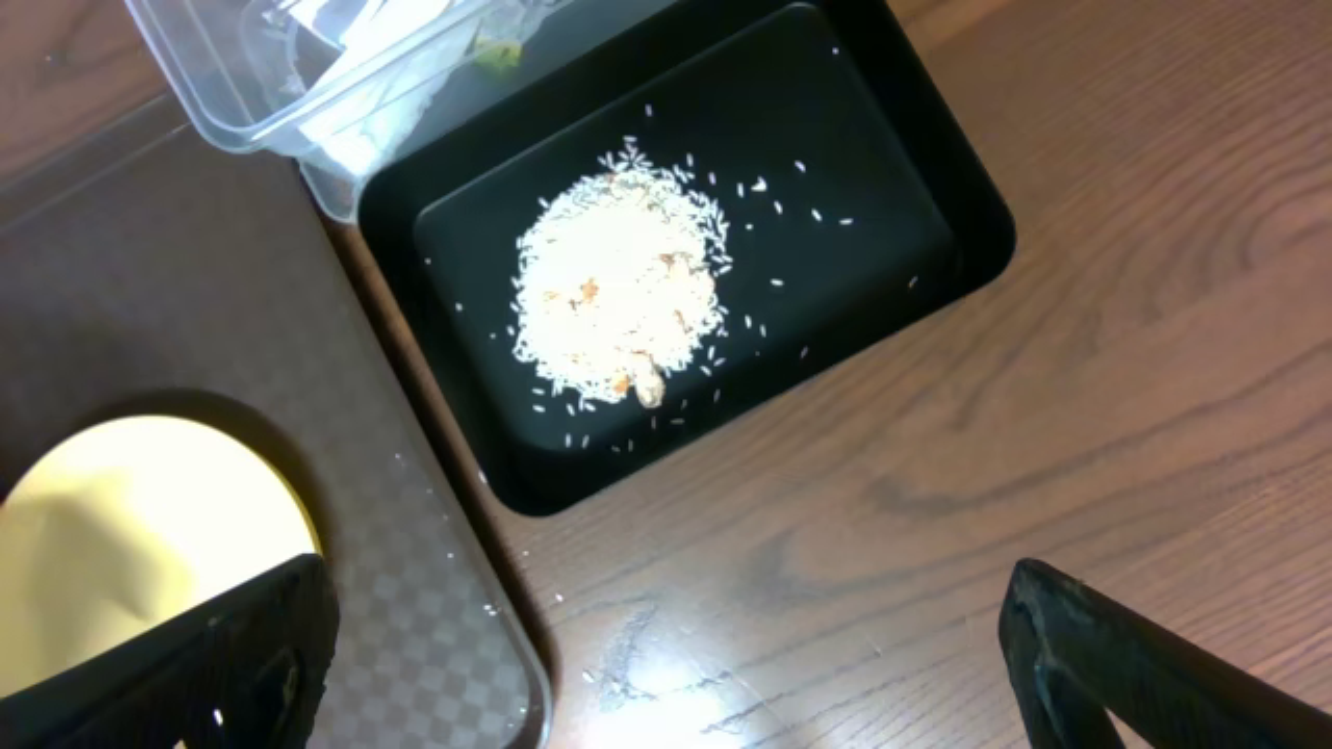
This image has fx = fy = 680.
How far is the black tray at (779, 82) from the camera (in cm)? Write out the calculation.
Real span: about 27.8 cm
Edge pixels: (428, 359), (933, 89)
Span in pixels = sqrt((933 - 428)^2 + (359 - 89)^2) = 573 px
Distance from the camera = focal length * real span / span in pixels = 680 * 27.8 / 573 = 33.0 cm
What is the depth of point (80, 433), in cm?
35.8
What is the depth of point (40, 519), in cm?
36.8
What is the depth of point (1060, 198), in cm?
34.0
